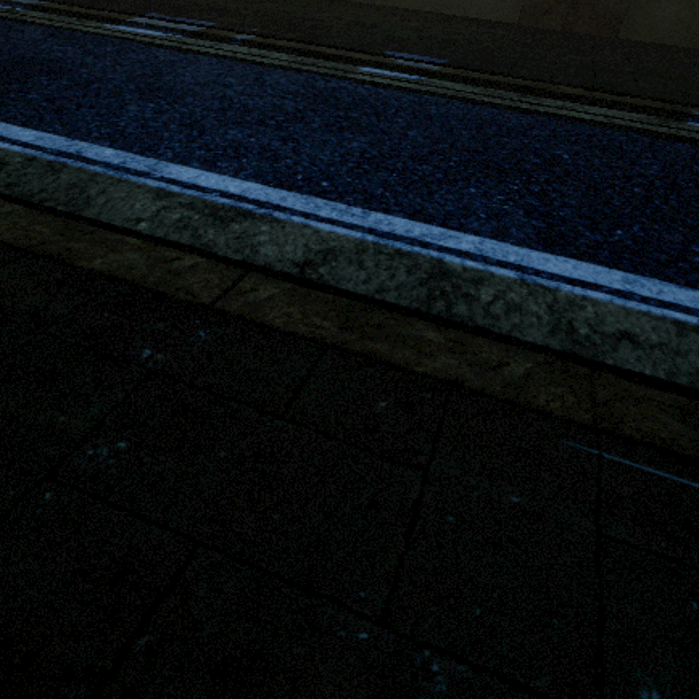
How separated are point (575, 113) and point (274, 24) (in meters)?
4.10

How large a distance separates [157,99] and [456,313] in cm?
302

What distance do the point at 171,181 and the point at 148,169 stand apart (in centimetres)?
19

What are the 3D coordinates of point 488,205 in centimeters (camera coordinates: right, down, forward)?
(72, -75, 279)

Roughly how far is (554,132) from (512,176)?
1.20 m

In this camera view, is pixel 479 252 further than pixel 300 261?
Yes

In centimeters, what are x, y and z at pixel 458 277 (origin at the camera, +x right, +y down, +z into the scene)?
(43, -29, 214)

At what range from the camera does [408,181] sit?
2.95m

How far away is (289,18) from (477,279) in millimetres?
6752

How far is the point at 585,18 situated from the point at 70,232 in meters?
9.60

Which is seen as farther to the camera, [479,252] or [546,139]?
[546,139]

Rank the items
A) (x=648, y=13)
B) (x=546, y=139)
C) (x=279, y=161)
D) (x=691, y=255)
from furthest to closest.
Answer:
(x=648, y=13) → (x=546, y=139) → (x=279, y=161) → (x=691, y=255)

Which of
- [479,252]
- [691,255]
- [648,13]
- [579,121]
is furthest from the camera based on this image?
[648,13]

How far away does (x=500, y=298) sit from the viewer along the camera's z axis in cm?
206

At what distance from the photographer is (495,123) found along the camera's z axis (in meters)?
4.12

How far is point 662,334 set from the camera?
198 cm

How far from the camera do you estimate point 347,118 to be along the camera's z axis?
3828mm

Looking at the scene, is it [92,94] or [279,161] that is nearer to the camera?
[279,161]

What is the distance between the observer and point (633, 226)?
278 cm

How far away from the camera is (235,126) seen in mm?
3421

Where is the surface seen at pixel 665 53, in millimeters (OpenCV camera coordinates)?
(4424, -4155, 7814)

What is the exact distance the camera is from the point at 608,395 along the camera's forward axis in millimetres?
1627

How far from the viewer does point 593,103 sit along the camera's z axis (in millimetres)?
5121
